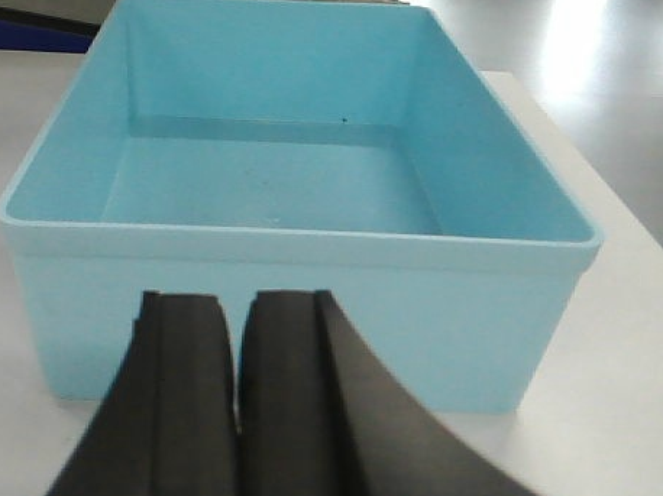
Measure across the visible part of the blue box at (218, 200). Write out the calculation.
Actual size ≈ 24.1 cm
Edge pixels: (5, 194), (589, 212)
Apparent size = sqrt((589 - 5)^2 + (212 - 194)^2) = 584 px
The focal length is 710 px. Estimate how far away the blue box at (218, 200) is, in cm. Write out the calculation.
Depth = focal length * actual size / apparent size = 710 * 24.1 / 584 = 29.3 cm
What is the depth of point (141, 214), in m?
0.469
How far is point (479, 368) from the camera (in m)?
0.322
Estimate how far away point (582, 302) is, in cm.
40.9
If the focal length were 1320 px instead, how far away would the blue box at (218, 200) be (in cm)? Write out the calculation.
Depth = focal length * actual size / apparent size = 1320 * 24.1 / 584 = 54.5 cm
